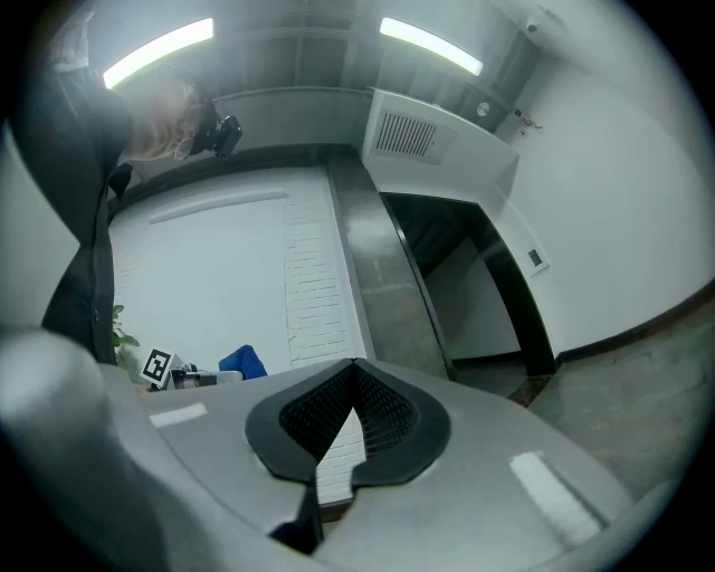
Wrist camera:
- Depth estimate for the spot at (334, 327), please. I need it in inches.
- 40.7 in.
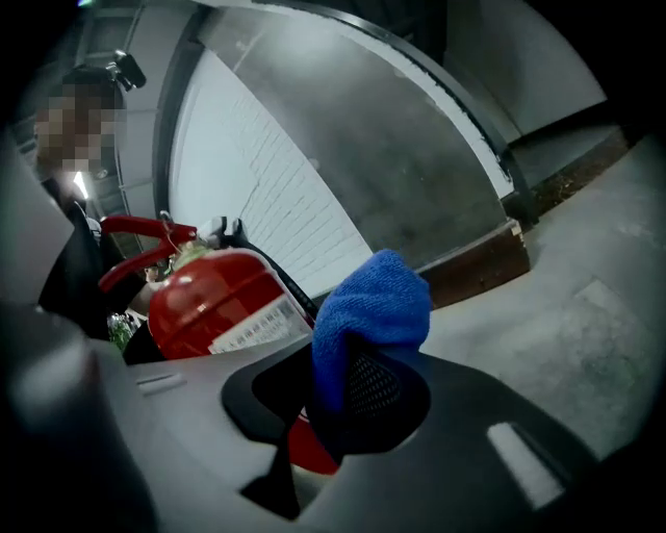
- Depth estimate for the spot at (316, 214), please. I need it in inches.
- 31.6 in.
